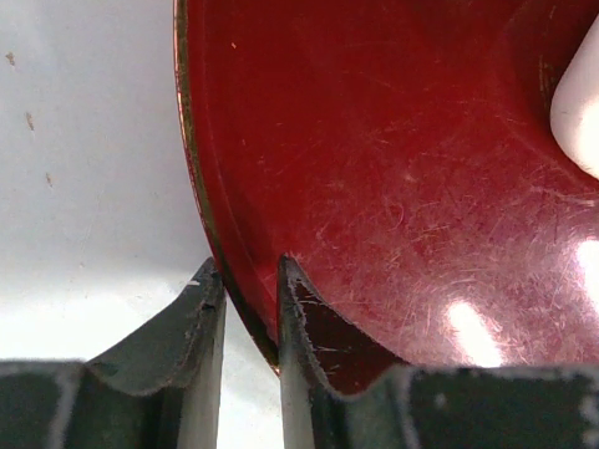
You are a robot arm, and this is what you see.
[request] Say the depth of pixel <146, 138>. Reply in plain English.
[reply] I'd say 0.135 m.
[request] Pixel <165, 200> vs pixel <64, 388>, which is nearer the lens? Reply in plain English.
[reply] pixel <64, 388>
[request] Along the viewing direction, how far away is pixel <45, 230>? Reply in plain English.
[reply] Roughly 0.132 m from the viewpoint.
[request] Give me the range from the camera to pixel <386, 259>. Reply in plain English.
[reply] 0.167 m, roughly.
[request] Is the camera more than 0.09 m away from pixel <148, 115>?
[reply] Yes.
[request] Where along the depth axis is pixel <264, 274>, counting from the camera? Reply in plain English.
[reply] Around 0.152 m.
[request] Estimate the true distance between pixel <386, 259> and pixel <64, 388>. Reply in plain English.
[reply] About 0.140 m apart.
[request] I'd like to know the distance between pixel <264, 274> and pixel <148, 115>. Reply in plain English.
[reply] Approximately 0.054 m.
